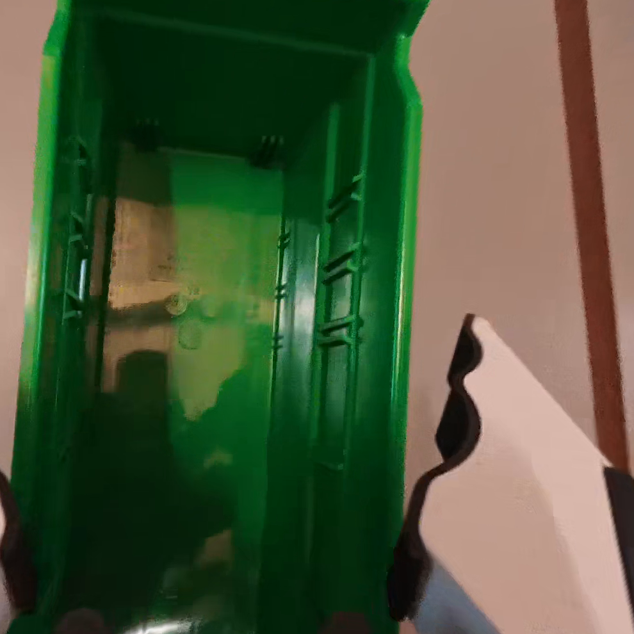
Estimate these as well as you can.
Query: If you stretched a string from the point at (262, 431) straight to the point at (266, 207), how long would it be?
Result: Best guess: 10.3 cm.
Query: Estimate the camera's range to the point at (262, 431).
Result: That's 22.7 cm.
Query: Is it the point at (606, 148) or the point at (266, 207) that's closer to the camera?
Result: The point at (266, 207).
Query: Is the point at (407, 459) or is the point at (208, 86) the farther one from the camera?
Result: The point at (407, 459), I'd say.
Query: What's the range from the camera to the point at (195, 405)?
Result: 21.8 cm from the camera.
